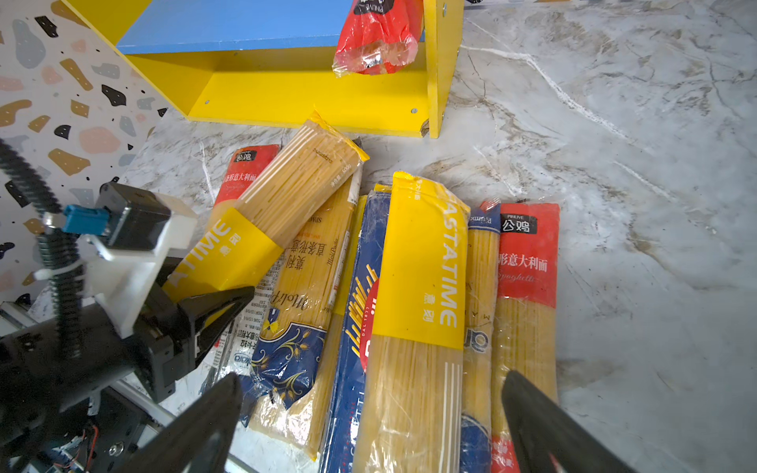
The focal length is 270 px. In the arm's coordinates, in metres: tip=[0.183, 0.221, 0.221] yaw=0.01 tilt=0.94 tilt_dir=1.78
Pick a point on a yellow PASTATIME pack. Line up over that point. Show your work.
Yellow PASTATIME pack: at (422, 284)
Spot straight below the gripper: (414, 375)
Offset right in the picture ≈ 0.012 m
Offset up in the picture ≈ 0.067 m
Picture right, in the arm's axes = (cos(yaw), sin(yaw)) = (cos(0.01), sin(0.01)) = (1.000, 0.010)
Picture up, in the arm's axes = (-sin(yaw), cos(yaw)) = (-0.010, 1.000)
Move = offset right × picture right + offset up × picture up = 0.012 × (1.000, 0.010) + 0.067 × (-0.010, 1.000) = (0.011, 0.067) m
Target = tip + move = (0.183, 0.221) + (0.011, 0.067) = (0.194, 0.288) m
Length of the move = √(0.011² + 0.067²) = 0.068 m
Lined up before moving (within 0.02 m)? 0.068 ≥ 0.02, so no
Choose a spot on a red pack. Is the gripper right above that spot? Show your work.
Red pack: at (379, 38)
Spot straight below the gripper: (414, 375)
Offset right in the picture ≈ -0.001 m
Offset up in the picture ≈ 0.246 m
Picture right, in the arm's axes = (cos(yaw), sin(yaw)) = (cos(0.01), sin(0.01)) = (1.000, 0.010)
Picture up, in the arm's axes = (-sin(yaw), cos(yaw)) = (-0.010, 1.000)
Move = offset right × picture right + offset up × picture up = -0.001 × (1.000, 0.010) + 0.246 × (-0.010, 1.000) = (-0.003, 0.246) m
Target = tip + move = (0.183, 0.221) + (-0.003, 0.246) = (0.180, 0.467) m
Length of the move = √((-0.003)² + 0.246²) = 0.246 m
Lined up (within 0.02 m)? 0.246 ≥ 0.02, so no
